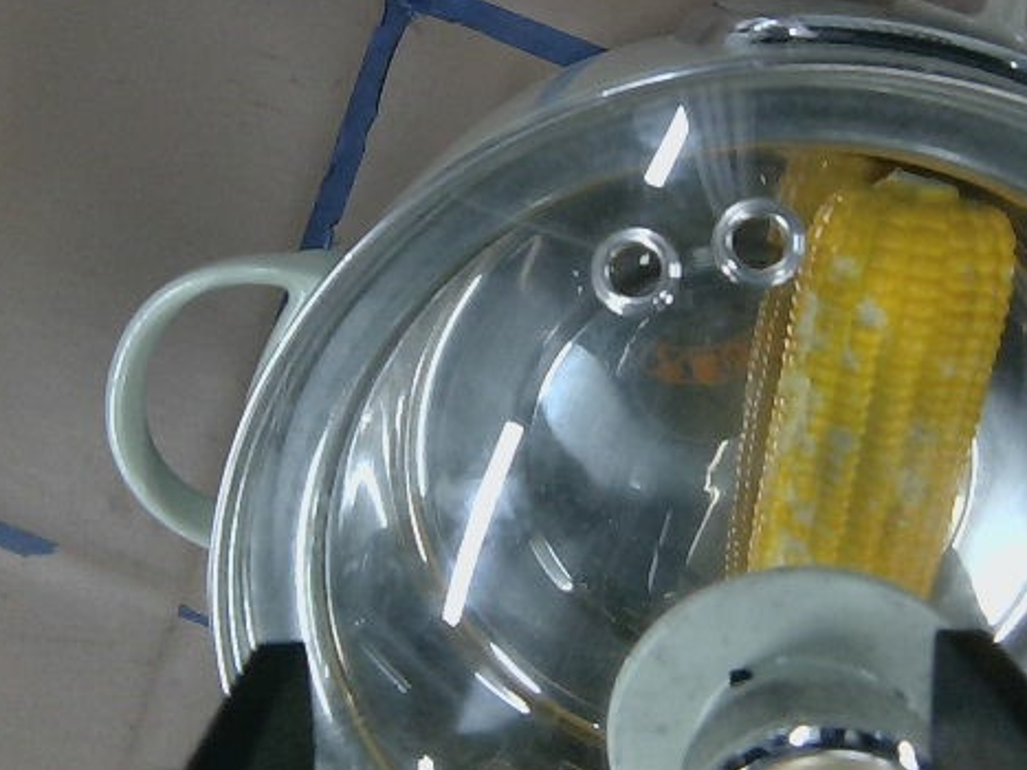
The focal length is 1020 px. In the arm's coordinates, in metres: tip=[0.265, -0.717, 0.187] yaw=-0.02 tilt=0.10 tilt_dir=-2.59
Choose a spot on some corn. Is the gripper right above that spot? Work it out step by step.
Corn: pixel (902, 291)
Where the gripper would land: (622, 400)
Gap right in the picture ≈ 0.064 m
Gap up in the picture ≈ 0.043 m
Picture right, in the arm's axes = (cos(yaw), sin(yaw)) = (cos(-0.02), sin(-0.02)) = (1.000, -0.020)
Picture up, in the arm's axes = (-sin(yaw), cos(yaw)) = (0.020, 1.000)
Move = gap right × picture right + gap up × picture up = 0.064 × (1.000, -0.020) + 0.043 × (0.020, 1.000) = (0.065, 0.042) m
Goal = tip + move = (0.265, -0.717) + (0.065, 0.042) = (0.330, -0.675) m
Length of the move = √(0.065² + 0.042²) = 0.077 m
Lined up (within 0.02 m)? 0.077 ≥ 0.02, so no
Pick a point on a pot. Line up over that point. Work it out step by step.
Pot: pixel (478, 482)
Where the gripper would land: (622, 400)
Gap right in the picture ≈ -0.043 m
Gap up in the picture ≈ -0.022 m
Picture right, in the arm's axes = (cos(yaw), sin(yaw)) = (cos(-0.02), sin(-0.02)) = (1.000, -0.020)
Picture up, in the arm's axes = (-sin(yaw), cos(yaw)) = (0.020, 1.000)
Move = gap right × picture right + gap up × picture up = -0.043 × (1.000, -0.020) + (-0.022) × (0.020, 1.000) = (-0.043, -0.021) m
Goal = tip + move = (0.265, -0.717) + (-0.043, -0.021) = (0.222, -0.738) m
Length of the move = √((-0.043)² + (-0.021)²) = 0.048 m
Lined up before the move (within 0.02 m)? 0.048 ≥ 0.02, so no
